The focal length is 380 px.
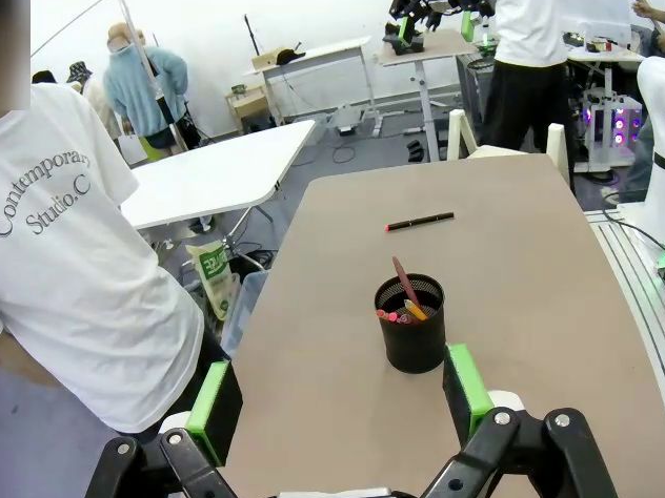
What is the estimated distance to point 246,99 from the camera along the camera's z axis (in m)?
3.81

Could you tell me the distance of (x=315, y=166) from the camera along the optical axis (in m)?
3.23

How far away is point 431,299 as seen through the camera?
0.48m

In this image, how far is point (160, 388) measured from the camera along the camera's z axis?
626mm

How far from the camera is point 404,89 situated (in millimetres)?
4004

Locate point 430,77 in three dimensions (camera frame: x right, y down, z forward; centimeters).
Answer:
(110.1, -194.4, 390.2)

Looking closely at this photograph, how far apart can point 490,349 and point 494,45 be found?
108.31 inches

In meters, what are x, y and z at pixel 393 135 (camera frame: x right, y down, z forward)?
(0.554, -1.051, 3.369)

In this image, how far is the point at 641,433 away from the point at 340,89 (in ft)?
13.91

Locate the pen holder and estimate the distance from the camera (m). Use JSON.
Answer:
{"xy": [412, 338], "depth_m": 0.418}

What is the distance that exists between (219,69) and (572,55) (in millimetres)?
3848

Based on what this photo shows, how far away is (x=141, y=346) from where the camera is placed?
0.60m

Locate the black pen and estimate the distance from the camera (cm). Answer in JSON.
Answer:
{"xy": [420, 221], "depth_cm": 70.6}

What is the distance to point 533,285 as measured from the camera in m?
0.52

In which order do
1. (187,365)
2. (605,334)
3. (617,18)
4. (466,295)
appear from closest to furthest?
(605,334) < (466,295) < (187,365) < (617,18)

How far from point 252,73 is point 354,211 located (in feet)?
10.76

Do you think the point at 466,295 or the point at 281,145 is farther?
the point at 281,145

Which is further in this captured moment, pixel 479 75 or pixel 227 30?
pixel 227 30

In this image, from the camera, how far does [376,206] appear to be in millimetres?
802
